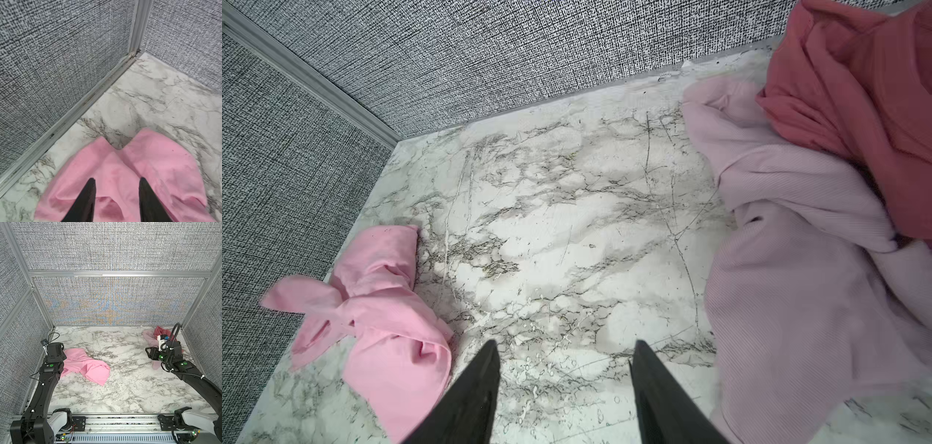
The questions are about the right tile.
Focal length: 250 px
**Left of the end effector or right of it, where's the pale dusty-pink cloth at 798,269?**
right

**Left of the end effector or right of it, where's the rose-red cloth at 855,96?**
right

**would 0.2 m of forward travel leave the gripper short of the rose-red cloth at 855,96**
Nope

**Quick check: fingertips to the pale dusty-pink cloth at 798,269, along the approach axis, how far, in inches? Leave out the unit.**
3.4

